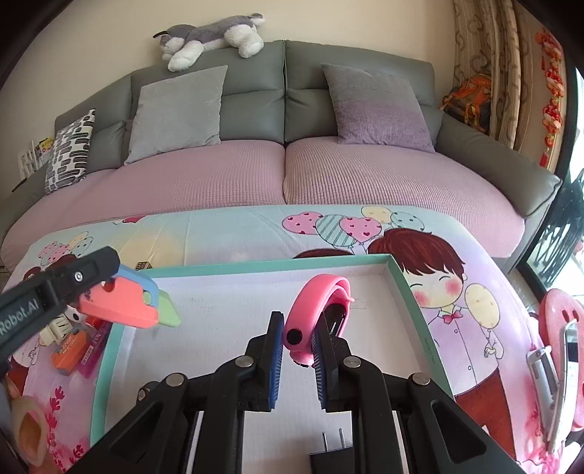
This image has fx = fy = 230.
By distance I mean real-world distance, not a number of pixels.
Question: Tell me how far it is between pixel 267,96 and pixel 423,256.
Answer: Around 88 centimetres

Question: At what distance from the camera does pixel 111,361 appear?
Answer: Around 14 centimetres

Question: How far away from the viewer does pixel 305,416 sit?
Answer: Around 13 centimetres

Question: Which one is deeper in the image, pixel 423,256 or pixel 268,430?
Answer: Pixel 423,256

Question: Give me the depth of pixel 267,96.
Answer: Around 83 centimetres

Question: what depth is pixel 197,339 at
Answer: Around 19 centimetres

